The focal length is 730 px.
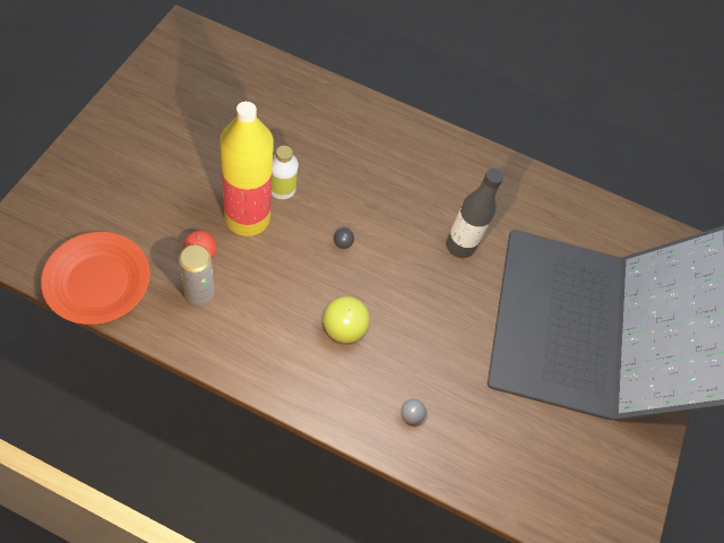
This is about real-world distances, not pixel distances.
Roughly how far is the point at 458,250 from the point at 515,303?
146mm

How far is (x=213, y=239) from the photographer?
4.367 ft

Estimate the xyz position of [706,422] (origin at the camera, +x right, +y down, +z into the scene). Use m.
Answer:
(0.975, 0.428, 2.106)

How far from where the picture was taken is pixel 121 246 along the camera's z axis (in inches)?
52.27

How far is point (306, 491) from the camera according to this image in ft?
6.111

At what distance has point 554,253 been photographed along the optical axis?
4.756 ft

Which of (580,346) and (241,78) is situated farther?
(241,78)

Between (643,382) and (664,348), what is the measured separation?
70mm

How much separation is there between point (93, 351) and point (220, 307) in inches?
32.22

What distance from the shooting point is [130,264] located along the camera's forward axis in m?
1.320

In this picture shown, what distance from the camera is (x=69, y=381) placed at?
1.915 m

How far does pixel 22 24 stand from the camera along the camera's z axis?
248.4 centimetres

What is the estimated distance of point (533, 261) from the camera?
1434 millimetres

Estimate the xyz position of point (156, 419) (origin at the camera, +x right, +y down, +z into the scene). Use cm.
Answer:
(-53.7, 38.6, 189.9)

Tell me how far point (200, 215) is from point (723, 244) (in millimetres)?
949

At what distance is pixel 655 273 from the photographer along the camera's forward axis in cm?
138.4

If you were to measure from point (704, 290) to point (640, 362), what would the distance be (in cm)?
16.4

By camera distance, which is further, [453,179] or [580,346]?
[453,179]

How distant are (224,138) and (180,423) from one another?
97.4cm

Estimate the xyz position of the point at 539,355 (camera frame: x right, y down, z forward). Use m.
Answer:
(0.321, 0.153, 1.338)
